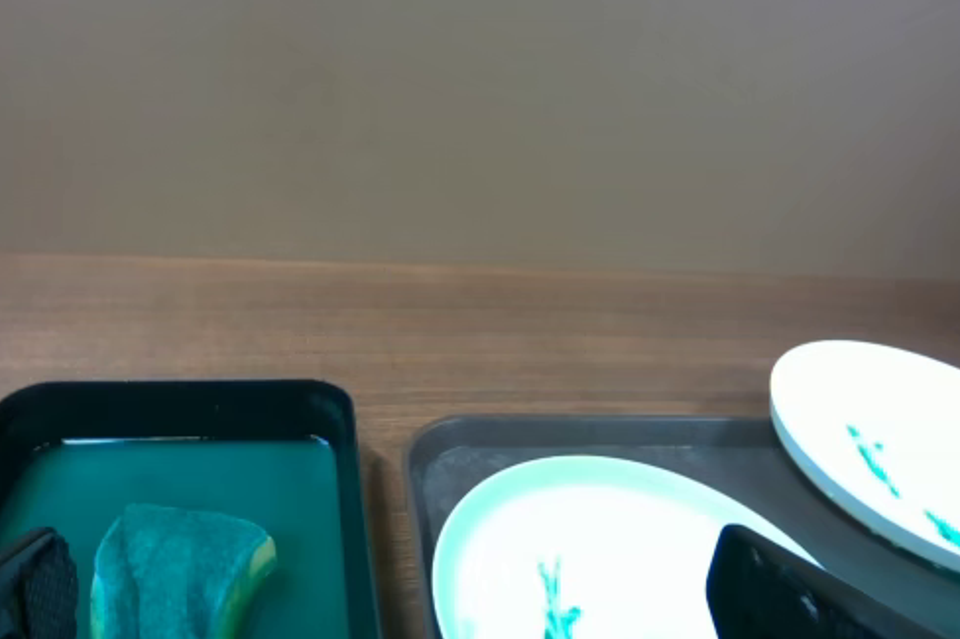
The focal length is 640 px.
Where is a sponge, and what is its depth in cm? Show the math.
Pixel: (183, 561)
Endpoints: (93, 595), (249, 599)
Size in the image = √((249 - 93)² + (599 - 595)²) = 156 px
Real size ≈ 6.0 cm
Depth = focal length · real size / size in the image = 640 · 6.0 / 156 = 24.6 cm
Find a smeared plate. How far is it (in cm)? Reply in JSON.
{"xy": [581, 533], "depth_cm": 32.7}
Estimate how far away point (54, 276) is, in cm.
55.4
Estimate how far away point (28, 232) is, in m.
0.58
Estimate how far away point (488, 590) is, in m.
0.29
